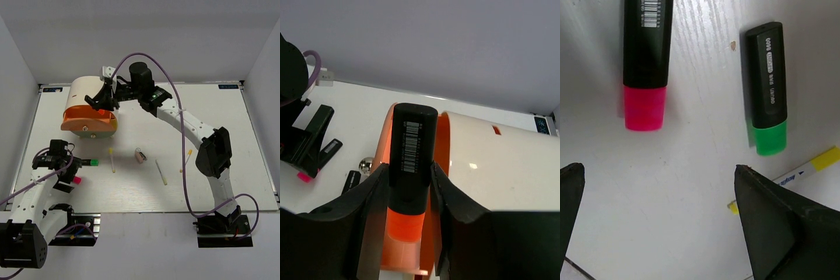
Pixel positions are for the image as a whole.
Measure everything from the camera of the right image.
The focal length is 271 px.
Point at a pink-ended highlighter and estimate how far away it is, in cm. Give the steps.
Location: (646, 40)
Opposite edges: (622, 51), (669, 51)
Size in pixels = 669 − 622 = 47 px
Actual size ≈ 2.7 cm
Depth = focal length × actual size ÷ size in pixels = 271 × 2.7 ÷ 47 = 15.6 cm
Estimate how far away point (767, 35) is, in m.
0.165
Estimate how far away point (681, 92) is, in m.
0.188
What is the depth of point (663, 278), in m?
0.353
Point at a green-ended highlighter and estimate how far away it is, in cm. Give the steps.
Location: (767, 85)
Opposite edges: (743, 90), (786, 87)
Size in pixels = √((786 − 743)² + (90 − 87)²) = 43 px
Actual size ≈ 2.9 cm
Depth = focal length × actual size ÷ size in pixels = 271 × 2.9 ÷ 43 = 18.3 cm
